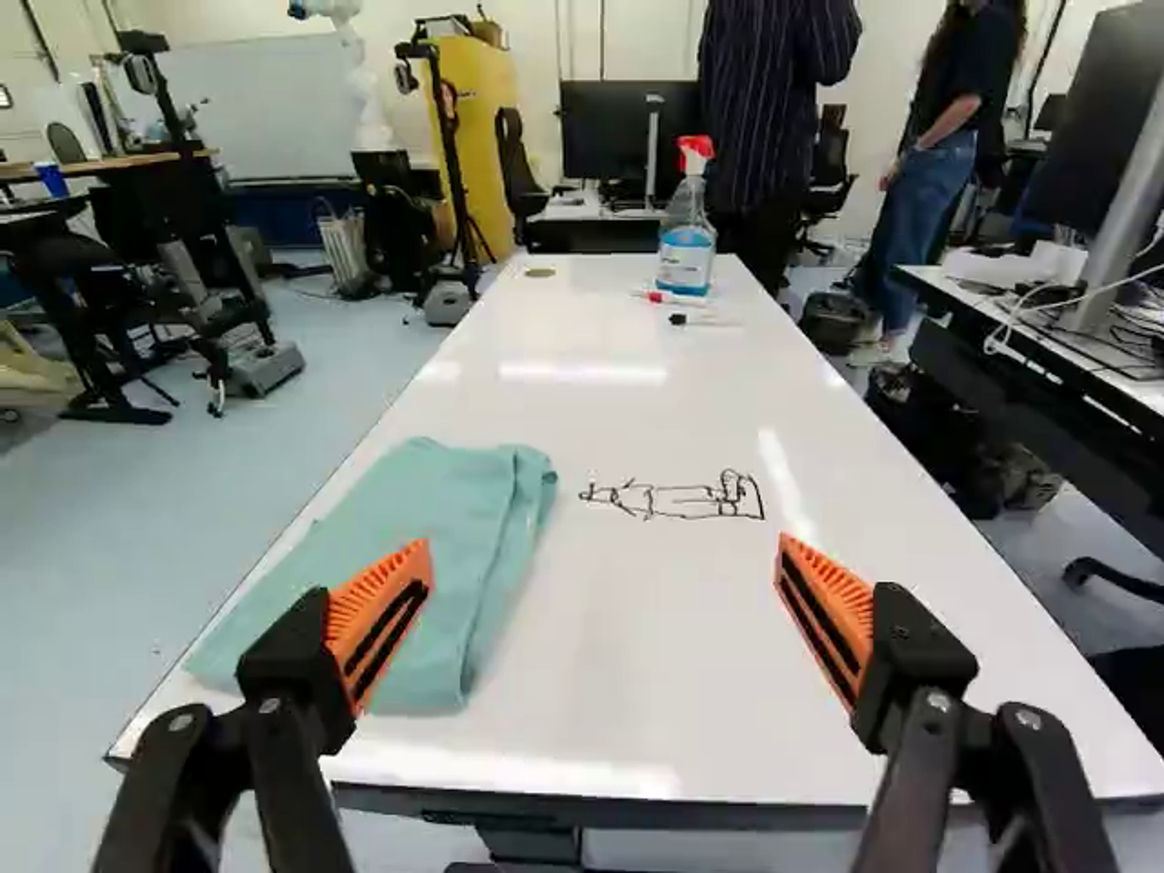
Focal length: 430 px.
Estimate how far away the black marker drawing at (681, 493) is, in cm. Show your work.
Real span ≈ 15.8 cm
Endpoints: (582, 492), (761, 494)
Span in the image = sqrt((761 - 582)^2 + (494 - 492)^2) = 179 px
Distance = focal length * real span / span in the image = 430 * 15.8 / 179 = 38.0 cm
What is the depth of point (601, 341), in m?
0.67
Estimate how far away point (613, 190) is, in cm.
201.6
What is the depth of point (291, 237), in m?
4.45
